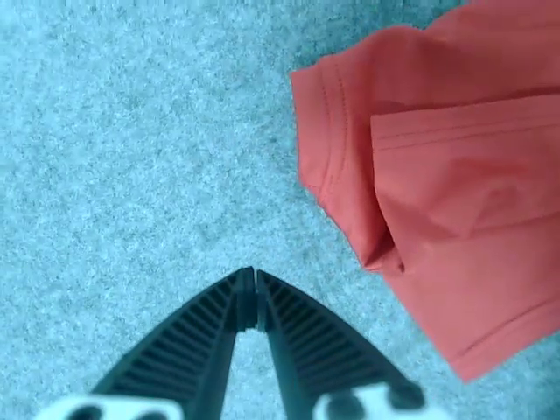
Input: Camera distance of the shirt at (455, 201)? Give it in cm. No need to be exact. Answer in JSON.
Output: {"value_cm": 21}
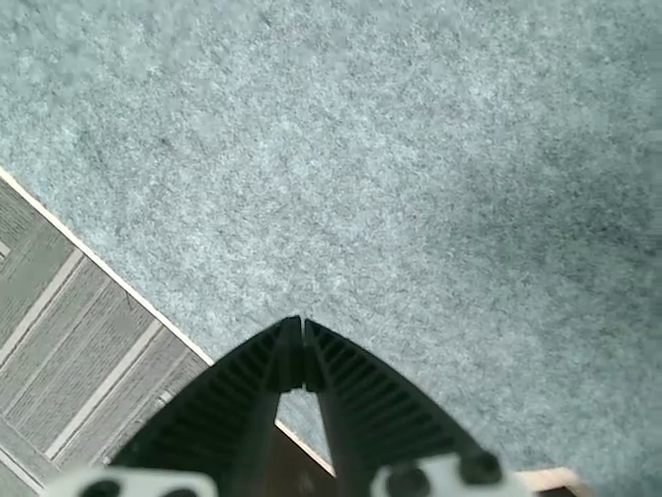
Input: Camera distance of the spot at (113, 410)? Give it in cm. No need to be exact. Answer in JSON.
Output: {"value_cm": 108}
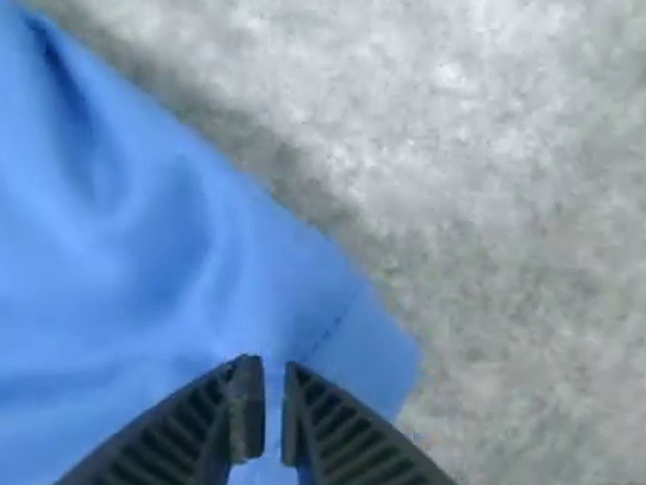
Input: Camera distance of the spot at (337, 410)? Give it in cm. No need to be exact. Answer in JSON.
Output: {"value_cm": 11}
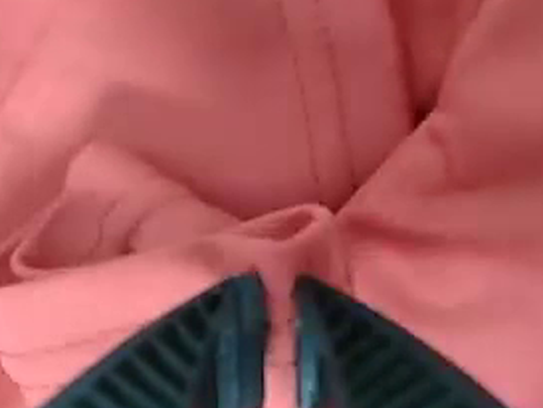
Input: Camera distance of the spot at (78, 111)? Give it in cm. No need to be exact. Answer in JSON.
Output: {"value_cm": 15}
